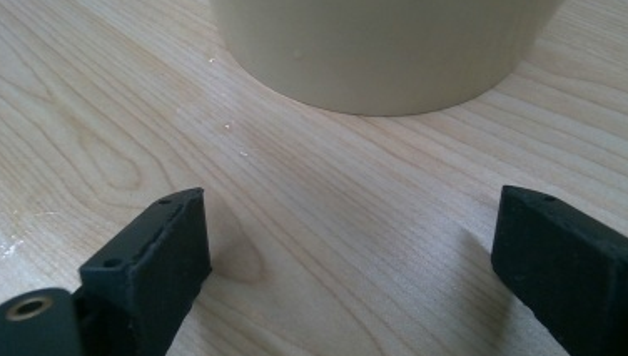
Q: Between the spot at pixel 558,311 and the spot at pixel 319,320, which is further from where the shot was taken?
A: spot at pixel 319,320
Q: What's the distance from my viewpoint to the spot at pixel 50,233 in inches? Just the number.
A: 4.2
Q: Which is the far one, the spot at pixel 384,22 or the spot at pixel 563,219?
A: spot at pixel 384,22
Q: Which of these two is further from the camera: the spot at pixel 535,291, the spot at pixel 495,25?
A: spot at pixel 495,25
